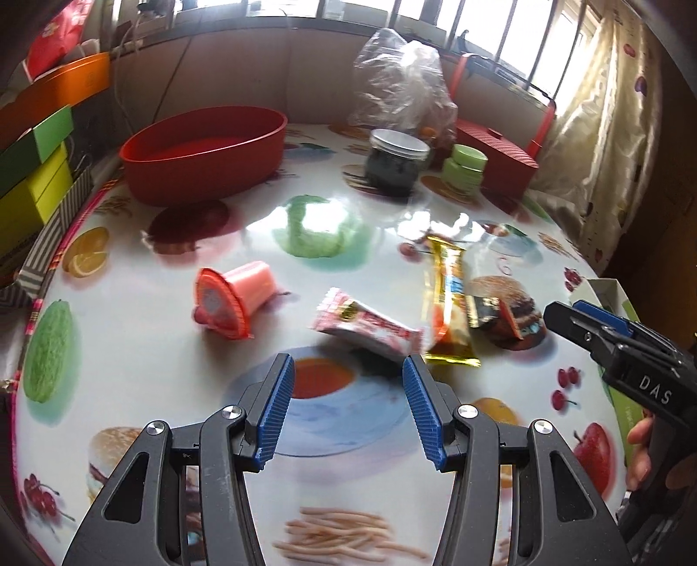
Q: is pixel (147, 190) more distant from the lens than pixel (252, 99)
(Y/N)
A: N
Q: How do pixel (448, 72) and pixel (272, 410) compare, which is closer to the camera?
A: pixel (272, 410)
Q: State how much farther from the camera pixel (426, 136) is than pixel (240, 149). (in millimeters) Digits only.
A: 133
